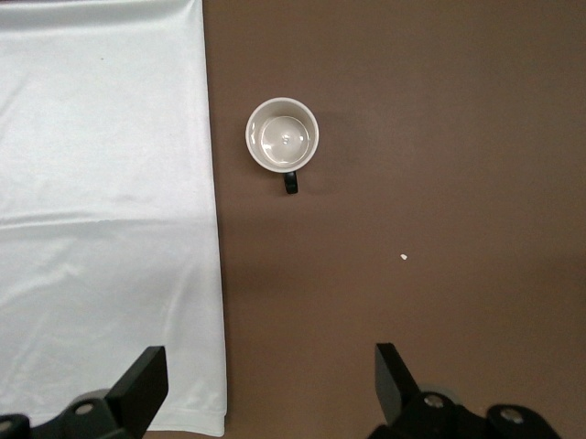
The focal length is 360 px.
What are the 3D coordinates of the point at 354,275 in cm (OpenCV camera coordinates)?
(9.6, 8.8, 56.9)

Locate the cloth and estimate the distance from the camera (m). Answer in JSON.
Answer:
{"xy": [101, 202], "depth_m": 0.562}

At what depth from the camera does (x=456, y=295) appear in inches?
22.38

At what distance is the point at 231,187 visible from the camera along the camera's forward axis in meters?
0.555

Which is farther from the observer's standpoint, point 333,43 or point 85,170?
point 85,170

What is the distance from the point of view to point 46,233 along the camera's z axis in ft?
1.873

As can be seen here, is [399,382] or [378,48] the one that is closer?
[399,382]

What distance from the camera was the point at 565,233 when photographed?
1.800 ft

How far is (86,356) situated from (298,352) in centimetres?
36.2

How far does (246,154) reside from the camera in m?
0.548

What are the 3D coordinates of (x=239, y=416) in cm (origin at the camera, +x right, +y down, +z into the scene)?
(-9.7, 34.1, 61.2)

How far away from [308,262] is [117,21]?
0.463 meters

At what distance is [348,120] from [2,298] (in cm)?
63.9

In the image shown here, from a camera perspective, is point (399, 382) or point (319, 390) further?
point (319, 390)

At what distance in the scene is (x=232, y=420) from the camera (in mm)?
613

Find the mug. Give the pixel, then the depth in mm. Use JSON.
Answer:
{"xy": [283, 134], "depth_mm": 540}

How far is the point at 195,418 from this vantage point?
1.992 ft

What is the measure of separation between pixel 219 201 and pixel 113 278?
0.723 ft

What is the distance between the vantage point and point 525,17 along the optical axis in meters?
0.506
